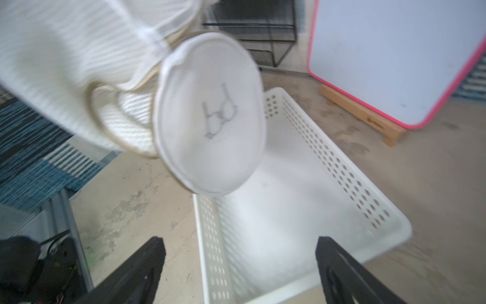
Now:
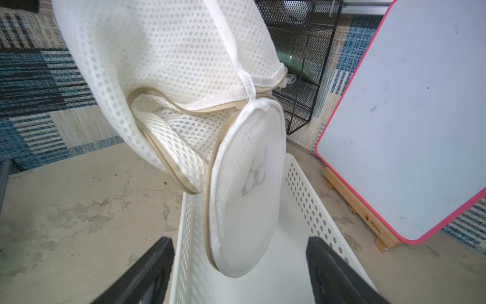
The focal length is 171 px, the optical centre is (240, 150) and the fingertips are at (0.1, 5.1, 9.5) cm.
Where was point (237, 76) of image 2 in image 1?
[141, 38]
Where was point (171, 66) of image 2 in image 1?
[94, 53]
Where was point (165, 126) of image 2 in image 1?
[117, 113]
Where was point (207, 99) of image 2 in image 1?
[140, 70]
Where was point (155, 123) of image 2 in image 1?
[110, 113]
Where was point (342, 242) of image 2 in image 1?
[338, 153]
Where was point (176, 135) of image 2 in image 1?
[127, 118]
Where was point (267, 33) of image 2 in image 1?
out of view
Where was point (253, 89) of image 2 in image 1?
[162, 43]
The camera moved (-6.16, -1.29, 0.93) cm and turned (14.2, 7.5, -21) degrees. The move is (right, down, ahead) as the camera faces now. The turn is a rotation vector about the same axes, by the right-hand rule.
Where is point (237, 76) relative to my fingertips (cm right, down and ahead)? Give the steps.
Same point in image 1: (141, 38)
Lens distortion: small
Without the rotation = (141, 38) rotated by (-14.2, -7.5, 21) degrees = (164, 57)
Disparity in x = 164 − 237 = -73 px
Pixels from centre = 164 − 240 = -76 px
Depth = (focal length × move right − pixels from centre × move ahead) ÷ disparity = (171 × (-6.16) − (-76) × 0.93) ÷ (-73) = (-1053.36 − (-70.68)) ÷ (-73) = -982.68 ÷ (-73) = 13.5 cm
Right of the camera ≈ -0.2 cm
Down from the camera ≈ -5.4 cm
Offset = (right, down, depth) − fingertips = (-0.2, -5.4, 13.5) − (0.1, 5.1, 9.5) = (-0.3, -10.5, 4.0) cm
Is that point where the fingertips would close? no
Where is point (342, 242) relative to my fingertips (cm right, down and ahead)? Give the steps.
Same point in image 1: (338, 153)
Lens distortion: small
Without the rotation = (338, 153) rotated by (-14.2, -7.5, 21) degrees = (300, 226)
Disparity in x = 300 − 342 = -42 px
Pixels from centre = 300 − 240 = 60 px
Depth = (focal length × move right − pixels from centre × move ahead) ÷ disparity = (171 × (-6.16) − 60 × 0.93) ÷ (-42) = (-1053.36 − 55.8) ÷ (-42) = -1109.16 ÷ (-42) = 26.4 cm
Right of the camera ≈ 15.8 cm
Down from the camera ≈ 13.3 cm
Offset = (right, down, depth) − fingertips = (15.8, 13.3, 26.4) − (0.1, 5.1, 9.5) = (15.7, 8.2, 16.9) cm
Is that point where the fingertips would close? no
